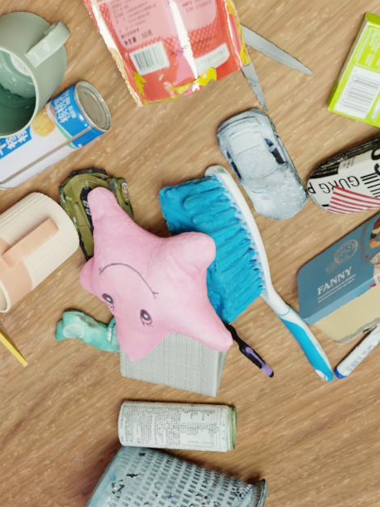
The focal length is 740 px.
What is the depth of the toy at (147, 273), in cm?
73.0
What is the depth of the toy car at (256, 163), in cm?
71.3
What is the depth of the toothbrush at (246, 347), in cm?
81.6
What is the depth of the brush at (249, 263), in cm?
78.2
